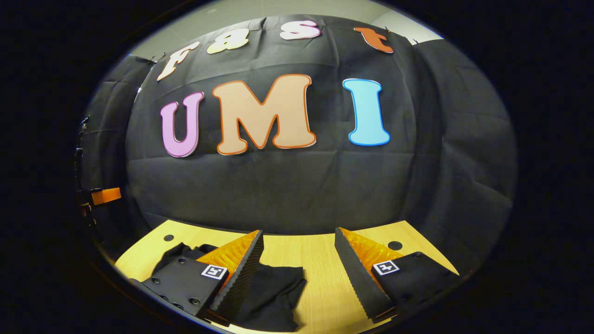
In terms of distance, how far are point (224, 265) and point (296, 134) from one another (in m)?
0.467

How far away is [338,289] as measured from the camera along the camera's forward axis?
0.271m

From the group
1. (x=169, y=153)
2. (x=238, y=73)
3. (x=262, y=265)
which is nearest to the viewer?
(x=262, y=265)

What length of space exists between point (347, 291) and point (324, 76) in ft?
2.449

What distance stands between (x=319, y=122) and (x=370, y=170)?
0.261 meters

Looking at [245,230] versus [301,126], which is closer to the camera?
[301,126]

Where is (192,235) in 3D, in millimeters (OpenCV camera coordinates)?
(-427, 257, 498)

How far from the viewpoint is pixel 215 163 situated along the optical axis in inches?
19.95

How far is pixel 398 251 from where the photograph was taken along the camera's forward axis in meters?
0.372

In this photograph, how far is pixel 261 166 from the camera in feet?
1.653

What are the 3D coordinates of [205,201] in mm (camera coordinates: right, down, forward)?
(-362, 93, 545)

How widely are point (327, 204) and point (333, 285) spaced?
1.036 feet

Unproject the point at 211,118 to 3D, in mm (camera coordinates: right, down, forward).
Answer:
(-311, -270, 467)

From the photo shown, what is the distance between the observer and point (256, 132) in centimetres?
47.7

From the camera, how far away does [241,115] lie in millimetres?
461

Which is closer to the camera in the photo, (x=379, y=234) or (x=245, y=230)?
(x=379, y=234)

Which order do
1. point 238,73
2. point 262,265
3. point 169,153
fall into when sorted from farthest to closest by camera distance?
1. point 169,153
2. point 238,73
3. point 262,265

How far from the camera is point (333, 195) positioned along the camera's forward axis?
0.522m

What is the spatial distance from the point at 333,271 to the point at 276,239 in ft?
0.822

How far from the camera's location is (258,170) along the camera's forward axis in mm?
507

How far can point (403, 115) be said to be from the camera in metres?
0.436

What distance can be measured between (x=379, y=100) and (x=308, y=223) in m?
0.595

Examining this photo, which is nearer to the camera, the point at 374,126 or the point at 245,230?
the point at 374,126
